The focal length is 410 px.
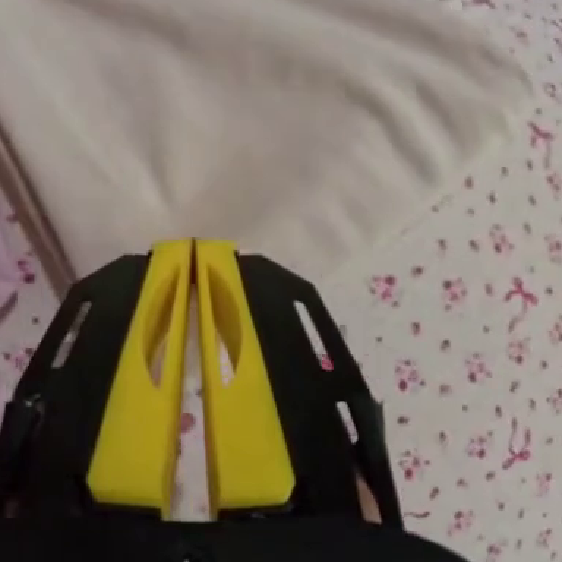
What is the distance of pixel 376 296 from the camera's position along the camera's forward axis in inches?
11.30

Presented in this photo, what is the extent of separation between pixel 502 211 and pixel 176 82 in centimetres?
27.6

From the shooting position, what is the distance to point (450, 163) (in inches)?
12.09

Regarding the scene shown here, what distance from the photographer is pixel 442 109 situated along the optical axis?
304 millimetres

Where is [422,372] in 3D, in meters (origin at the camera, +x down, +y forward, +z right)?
(0.066, 0.292, 0.103)

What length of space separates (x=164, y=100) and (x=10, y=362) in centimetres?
20.5

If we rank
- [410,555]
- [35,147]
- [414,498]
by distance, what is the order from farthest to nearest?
[414,498], [35,147], [410,555]

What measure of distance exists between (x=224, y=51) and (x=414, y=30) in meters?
0.165

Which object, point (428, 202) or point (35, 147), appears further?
point (428, 202)

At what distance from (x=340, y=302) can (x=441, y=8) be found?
30.0 cm

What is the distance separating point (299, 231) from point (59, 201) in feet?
0.517

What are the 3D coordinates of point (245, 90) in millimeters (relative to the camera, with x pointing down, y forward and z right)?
(-132, 267, -21)

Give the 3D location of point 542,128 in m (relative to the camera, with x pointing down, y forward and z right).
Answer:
(-0.137, 0.348, 0.260)

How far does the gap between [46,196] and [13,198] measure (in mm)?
31

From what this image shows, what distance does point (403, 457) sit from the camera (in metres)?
0.284

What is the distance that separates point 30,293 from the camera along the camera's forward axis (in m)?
0.232

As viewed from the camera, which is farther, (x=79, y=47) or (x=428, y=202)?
(x=428, y=202)

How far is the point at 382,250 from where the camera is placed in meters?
0.291

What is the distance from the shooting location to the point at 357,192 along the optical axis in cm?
28.5

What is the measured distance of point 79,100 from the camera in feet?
0.767

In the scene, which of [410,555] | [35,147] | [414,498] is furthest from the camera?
[414,498]

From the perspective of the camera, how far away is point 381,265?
0.950ft
